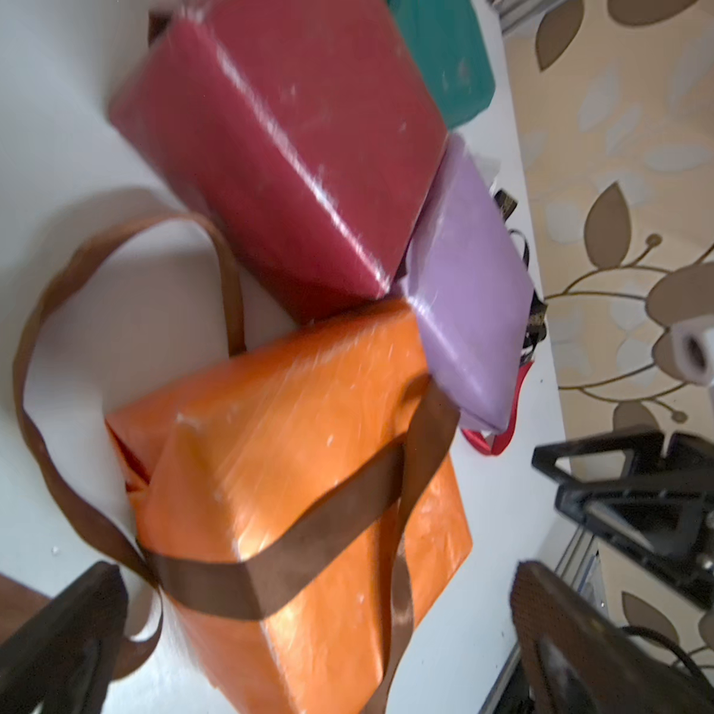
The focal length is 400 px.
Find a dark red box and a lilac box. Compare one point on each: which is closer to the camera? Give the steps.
Dark red box: pixel (275, 105), depth: about 15.4 cm
Lilac box: pixel (465, 286), depth: about 24.3 cm
Compare the depths: 15.4 < 24.3
Closer: dark red box
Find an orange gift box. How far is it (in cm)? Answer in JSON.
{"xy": [243, 442], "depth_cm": 12.9}
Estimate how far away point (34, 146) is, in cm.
16.3
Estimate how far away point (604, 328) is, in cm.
60.3
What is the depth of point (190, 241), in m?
0.206
